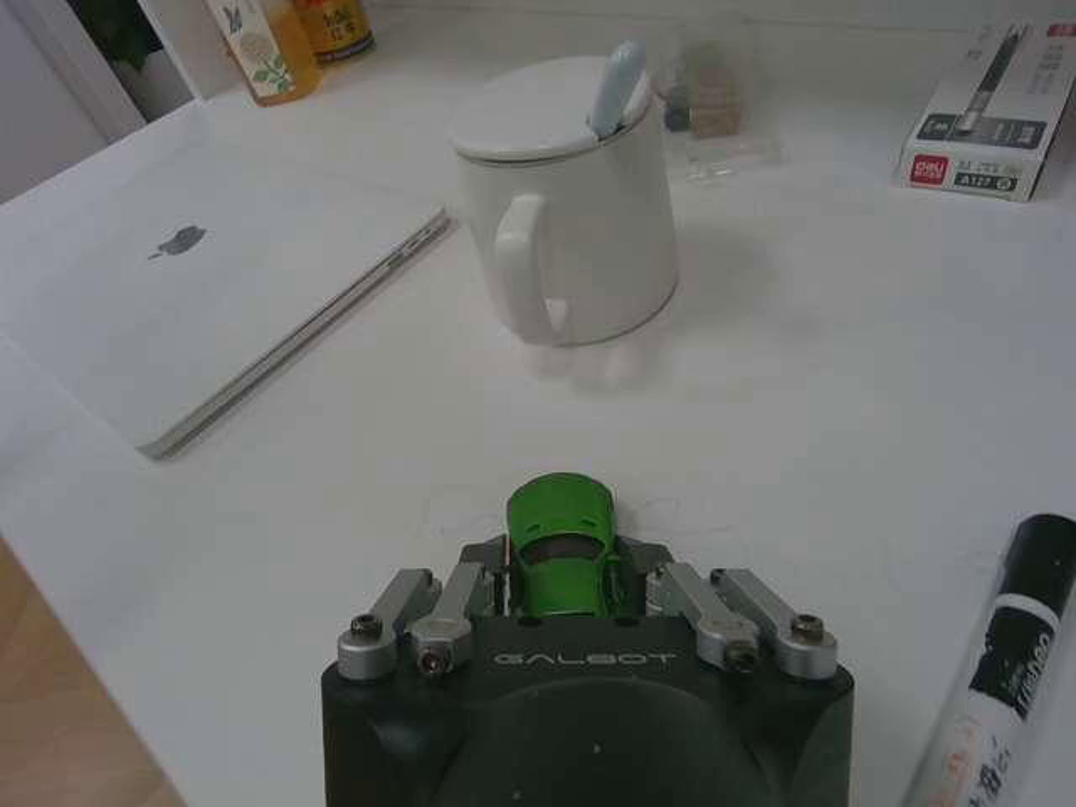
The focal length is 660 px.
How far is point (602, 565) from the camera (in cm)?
19.3
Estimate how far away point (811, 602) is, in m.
0.202
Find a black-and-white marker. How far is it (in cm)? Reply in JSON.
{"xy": [1007, 658], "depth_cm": 16.8}
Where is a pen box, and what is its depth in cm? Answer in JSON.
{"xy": [996, 113], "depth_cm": 31.2}
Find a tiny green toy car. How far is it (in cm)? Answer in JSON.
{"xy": [564, 545], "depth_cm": 20.2}
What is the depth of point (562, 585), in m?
0.185
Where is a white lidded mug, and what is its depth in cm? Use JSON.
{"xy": [564, 202], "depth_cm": 24.6}
